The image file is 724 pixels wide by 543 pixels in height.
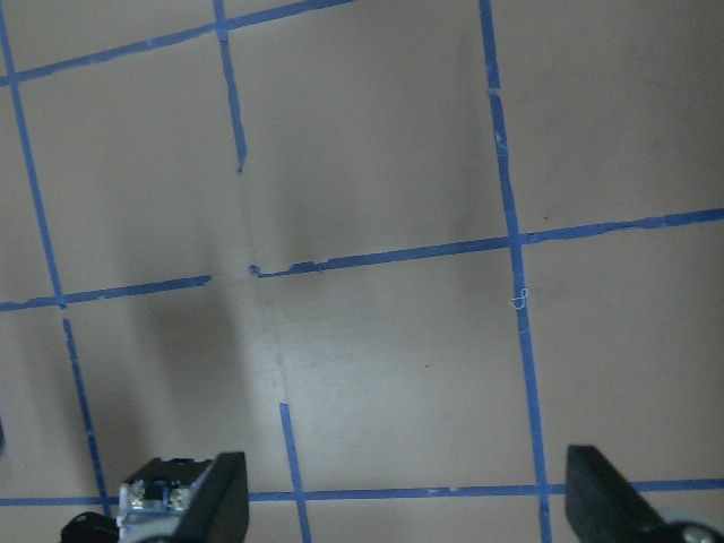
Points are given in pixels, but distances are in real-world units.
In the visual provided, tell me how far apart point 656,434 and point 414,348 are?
22.9 cm

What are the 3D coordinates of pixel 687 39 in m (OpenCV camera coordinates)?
(0.262, -0.189, 0.424)

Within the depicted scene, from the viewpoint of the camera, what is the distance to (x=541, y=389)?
1.593 ft

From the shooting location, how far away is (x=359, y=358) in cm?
51.7

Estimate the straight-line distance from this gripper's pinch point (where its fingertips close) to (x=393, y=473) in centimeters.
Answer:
39.4

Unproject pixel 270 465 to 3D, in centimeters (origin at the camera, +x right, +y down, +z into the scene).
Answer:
(-9.8, 20.4, 55.2)

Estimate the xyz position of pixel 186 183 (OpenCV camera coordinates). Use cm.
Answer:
(-17.9, -8.8, 52.8)

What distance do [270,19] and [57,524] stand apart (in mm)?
617

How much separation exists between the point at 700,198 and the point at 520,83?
17.8 centimetres

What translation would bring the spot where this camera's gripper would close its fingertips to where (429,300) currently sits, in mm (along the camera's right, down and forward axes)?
(49, -31, 335)

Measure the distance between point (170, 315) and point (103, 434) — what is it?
0.17m

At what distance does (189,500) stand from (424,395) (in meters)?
0.24

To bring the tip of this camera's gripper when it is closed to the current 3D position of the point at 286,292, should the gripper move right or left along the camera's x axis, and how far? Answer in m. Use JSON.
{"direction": "left", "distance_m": 0.089}

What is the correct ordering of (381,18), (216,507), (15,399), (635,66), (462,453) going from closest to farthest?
(216,507) → (635,66) → (381,18) → (462,453) → (15,399)

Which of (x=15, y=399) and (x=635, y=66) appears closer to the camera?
(x=635, y=66)

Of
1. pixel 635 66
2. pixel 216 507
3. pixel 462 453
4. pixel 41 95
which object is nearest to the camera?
pixel 216 507

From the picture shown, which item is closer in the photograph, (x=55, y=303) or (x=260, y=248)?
(x=260, y=248)

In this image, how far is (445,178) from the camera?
47.7 cm

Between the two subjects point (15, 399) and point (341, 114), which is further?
point (15, 399)

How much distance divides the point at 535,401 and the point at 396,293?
16.3 centimetres

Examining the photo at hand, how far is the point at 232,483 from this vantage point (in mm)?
130

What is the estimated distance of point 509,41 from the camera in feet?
1.48

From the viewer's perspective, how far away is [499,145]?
0.46 m

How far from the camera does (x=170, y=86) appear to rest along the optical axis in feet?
1.70

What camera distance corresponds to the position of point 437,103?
1.540 ft

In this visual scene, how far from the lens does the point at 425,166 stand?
0.48 m

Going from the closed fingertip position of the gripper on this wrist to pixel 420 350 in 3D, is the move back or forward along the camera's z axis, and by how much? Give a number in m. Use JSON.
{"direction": "forward", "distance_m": 0.343}
